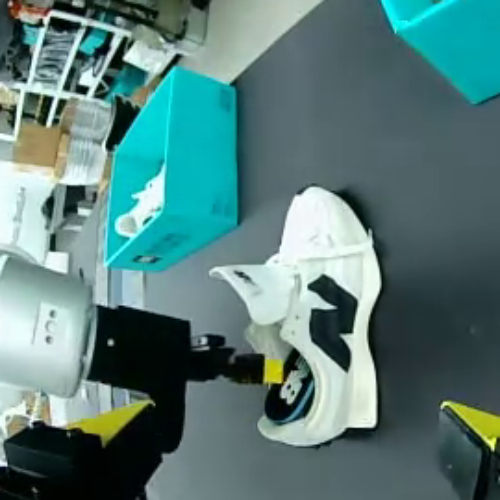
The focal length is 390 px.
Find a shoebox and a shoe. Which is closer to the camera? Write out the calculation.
Shoebox: pixel (182, 136), depth ≈ 60.3 cm
Shoe: pixel (308, 300), depth ≈ 38.9 cm
Depths: 38.9 < 60.3
Closer: shoe
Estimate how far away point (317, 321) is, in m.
0.385
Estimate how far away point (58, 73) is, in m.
2.936
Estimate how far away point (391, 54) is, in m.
0.429
